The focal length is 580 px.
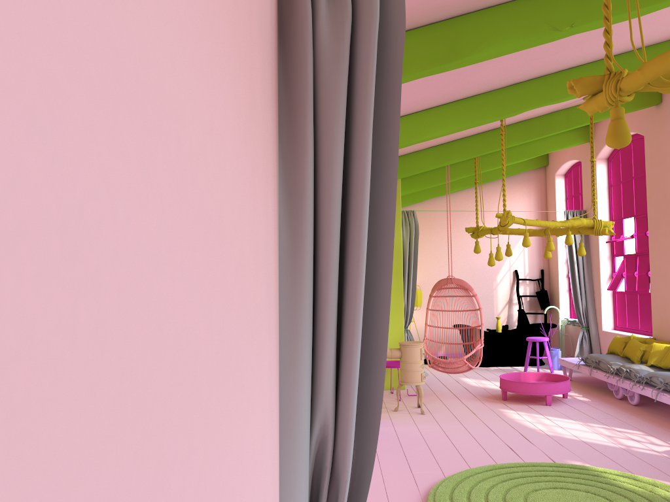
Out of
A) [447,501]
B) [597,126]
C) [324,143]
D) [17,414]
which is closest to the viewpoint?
[17,414]

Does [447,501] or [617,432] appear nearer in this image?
[447,501]

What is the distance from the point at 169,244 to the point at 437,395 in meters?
7.78

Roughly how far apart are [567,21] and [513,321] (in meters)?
8.88

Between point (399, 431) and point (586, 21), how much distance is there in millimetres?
4219

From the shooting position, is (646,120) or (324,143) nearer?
(324,143)

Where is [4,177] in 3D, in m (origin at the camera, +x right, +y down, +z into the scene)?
(-0.17, -0.04, 0.29)

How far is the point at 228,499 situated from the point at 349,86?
51.5 inches

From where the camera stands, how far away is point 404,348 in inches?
274

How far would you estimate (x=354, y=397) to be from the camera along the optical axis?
168 centimetres

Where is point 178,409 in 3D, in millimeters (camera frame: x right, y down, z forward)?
(-162, 158, 603)

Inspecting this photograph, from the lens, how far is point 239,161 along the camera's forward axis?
103 centimetres

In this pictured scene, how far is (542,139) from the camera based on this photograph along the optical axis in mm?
9617

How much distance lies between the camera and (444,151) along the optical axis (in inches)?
298

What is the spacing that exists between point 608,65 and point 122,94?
2.71 metres

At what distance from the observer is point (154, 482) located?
52cm

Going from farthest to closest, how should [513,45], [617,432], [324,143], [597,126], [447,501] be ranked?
[597,126] > [617,432] > [447,501] > [513,45] > [324,143]

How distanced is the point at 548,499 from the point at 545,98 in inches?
141

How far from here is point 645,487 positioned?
4.18m

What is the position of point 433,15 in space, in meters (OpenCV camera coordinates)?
(0.58, -1.43, 3.41)

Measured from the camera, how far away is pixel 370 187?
5.99ft

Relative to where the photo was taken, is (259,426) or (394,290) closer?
(259,426)

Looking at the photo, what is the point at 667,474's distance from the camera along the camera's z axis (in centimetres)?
459
